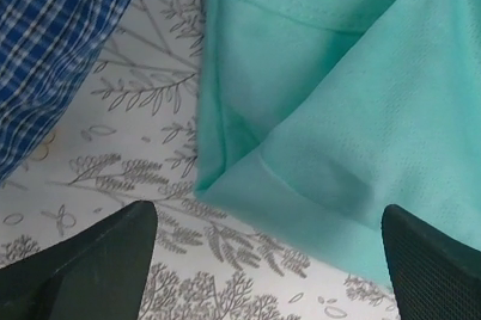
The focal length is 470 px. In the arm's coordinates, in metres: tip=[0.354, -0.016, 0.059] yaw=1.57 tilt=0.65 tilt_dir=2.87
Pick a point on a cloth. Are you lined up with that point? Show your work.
Cloth: at (434, 41)
Going straight down, the gripper lands at: (258, 201)
Error right in the picture ≈ 0.059 m
Error up in the picture ≈ 0.054 m
Picture right, in the arm's axes = (cos(yaw), sin(yaw)) = (cos(1.57), sin(1.57)) = (0.001, 1.000)
Picture up, in the arm's axes = (-sin(yaw), cos(yaw)) = (-1.000, 0.001)
Move = error right × picture right + error up × picture up = 0.059 × (0.001, 1.000) + 0.054 × (-1.000, 0.001) = (-0.054, 0.059) m
Target = tip + move = (0.354, -0.016) + (-0.054, 0.059) = (0.300, 0.043) m
Distance to move = √((-0.054)² + 0.059²) = 0.080 m
Lined up (within 0.02 m)? 0.080 ≥ 0.02, so no
